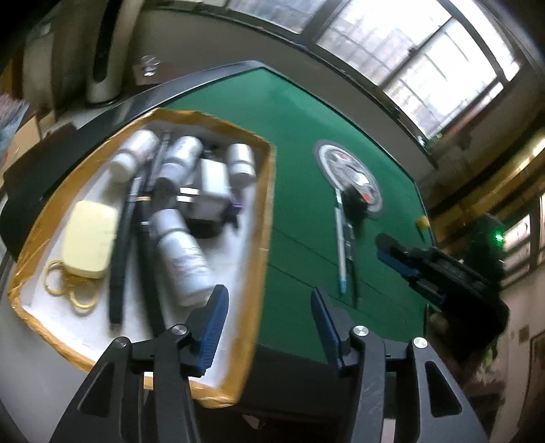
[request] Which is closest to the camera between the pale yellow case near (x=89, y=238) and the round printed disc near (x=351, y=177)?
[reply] pale yellow case
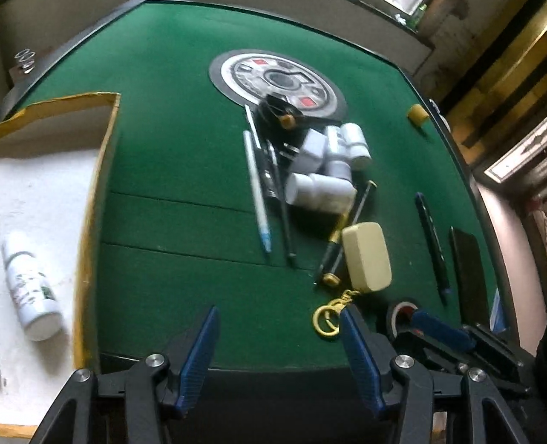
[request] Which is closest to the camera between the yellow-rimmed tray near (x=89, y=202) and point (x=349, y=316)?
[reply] point (x=349, y=316)
